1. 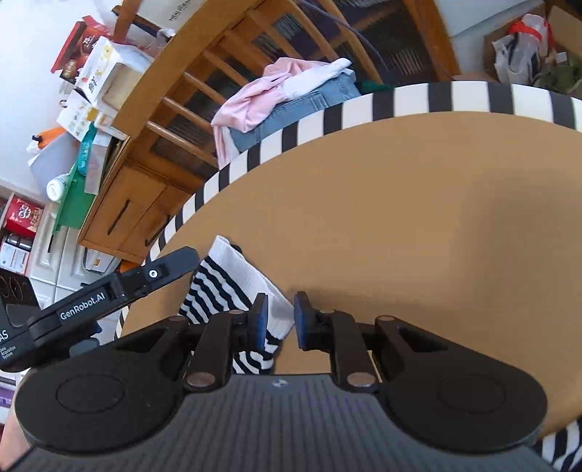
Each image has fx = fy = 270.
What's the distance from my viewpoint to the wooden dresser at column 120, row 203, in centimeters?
66.5
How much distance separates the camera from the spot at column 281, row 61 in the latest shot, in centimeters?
38.3
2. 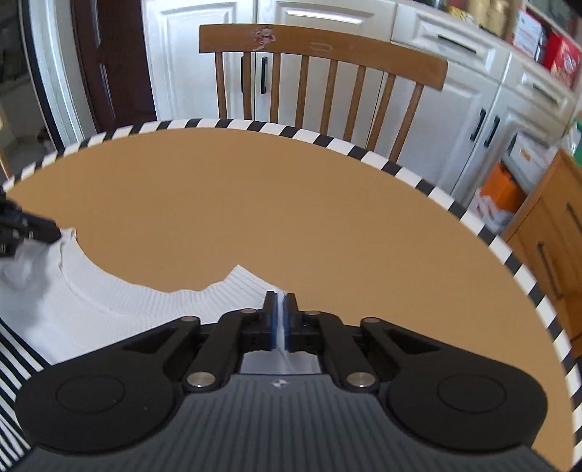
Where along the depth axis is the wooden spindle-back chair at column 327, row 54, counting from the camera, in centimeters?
41.6
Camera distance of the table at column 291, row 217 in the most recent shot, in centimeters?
22.6
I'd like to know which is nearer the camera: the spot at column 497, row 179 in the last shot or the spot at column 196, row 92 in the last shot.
spot at column 497, row 179 in the last shot
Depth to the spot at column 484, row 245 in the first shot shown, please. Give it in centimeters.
10.5
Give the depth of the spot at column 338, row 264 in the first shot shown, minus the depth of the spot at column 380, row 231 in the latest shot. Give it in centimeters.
-6.1
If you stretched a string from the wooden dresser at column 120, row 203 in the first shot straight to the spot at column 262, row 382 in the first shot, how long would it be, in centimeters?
76.9
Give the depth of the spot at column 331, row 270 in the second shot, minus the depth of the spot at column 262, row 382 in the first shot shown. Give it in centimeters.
13.9
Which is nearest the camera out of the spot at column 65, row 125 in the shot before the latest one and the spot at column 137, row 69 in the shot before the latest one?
spot at column 137, row 69 in the shot before the latest one
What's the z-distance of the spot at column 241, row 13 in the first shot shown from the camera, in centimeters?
31.0
